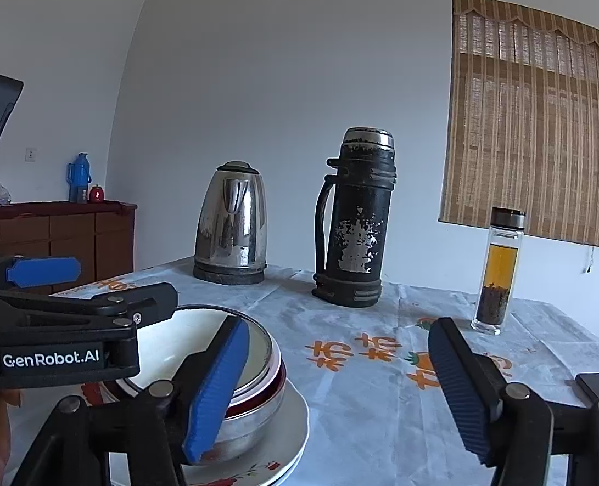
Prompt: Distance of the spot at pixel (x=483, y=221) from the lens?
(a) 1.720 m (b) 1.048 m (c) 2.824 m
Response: (a) 1.720 m

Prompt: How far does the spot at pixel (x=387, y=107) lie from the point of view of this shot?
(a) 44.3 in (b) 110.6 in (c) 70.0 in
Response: (c) 70.0 in

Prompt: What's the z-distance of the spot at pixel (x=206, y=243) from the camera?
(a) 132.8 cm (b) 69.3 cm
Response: (b) 69.3 cm

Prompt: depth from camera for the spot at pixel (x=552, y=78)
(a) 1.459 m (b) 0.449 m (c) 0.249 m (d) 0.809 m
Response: (a) 1.459 m

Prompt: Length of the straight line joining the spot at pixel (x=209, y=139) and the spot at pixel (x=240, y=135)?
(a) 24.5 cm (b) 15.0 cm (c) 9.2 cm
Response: (a) 24.5 cm

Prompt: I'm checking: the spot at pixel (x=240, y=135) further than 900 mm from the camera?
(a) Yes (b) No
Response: (a) Yes

